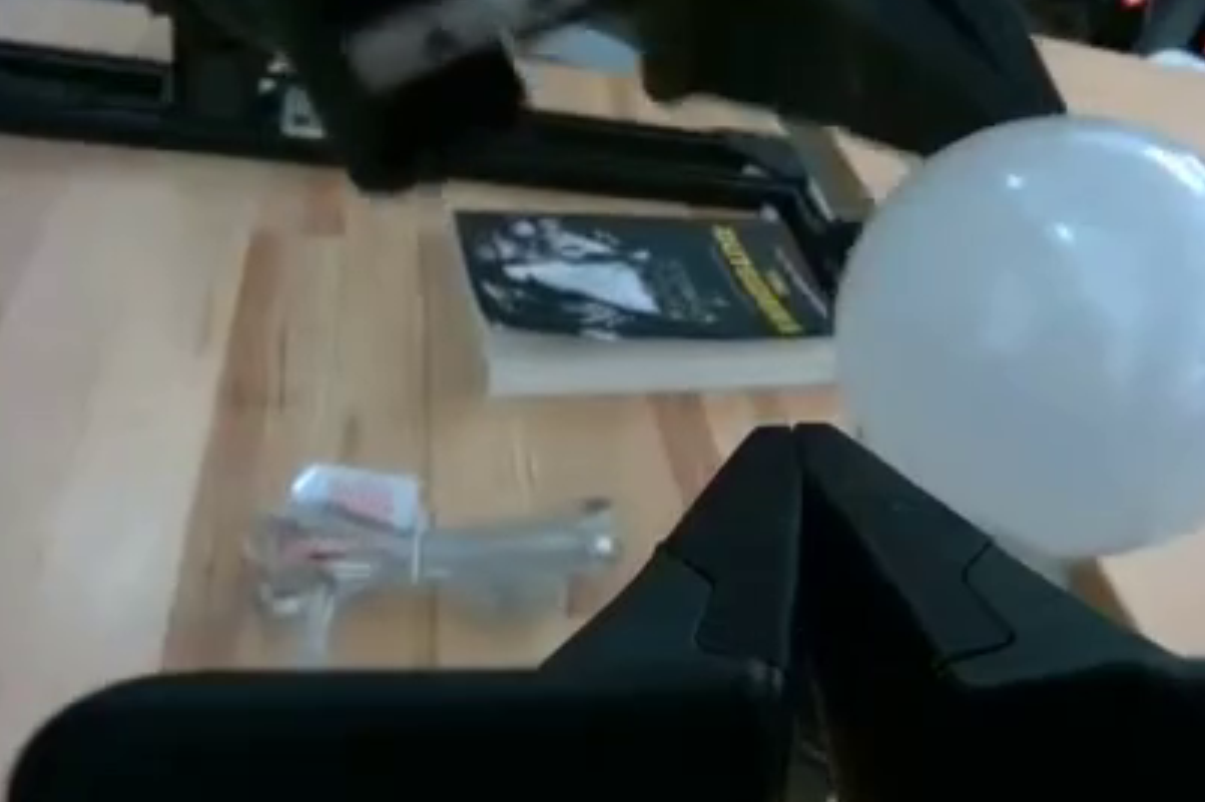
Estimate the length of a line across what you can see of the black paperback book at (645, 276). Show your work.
Actual size ≈ 20.0 cm
Endpoints: (465, 273), (808, 280)
Size in the image = √((808 − 465)² + (280 − 273)²) = 343 px
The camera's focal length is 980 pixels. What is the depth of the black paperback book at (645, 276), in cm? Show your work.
Depth = focal length × actual size / size in the image = 980 × 20.0 / 343 = 57.1 cm
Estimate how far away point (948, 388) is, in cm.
13.0
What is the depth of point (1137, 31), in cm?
288.4
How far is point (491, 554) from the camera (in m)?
0.401
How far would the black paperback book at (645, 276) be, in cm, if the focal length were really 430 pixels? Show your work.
Depth = focal length × actual size / size in the image = 430 × 20.0 / 343 = 25.1 cm
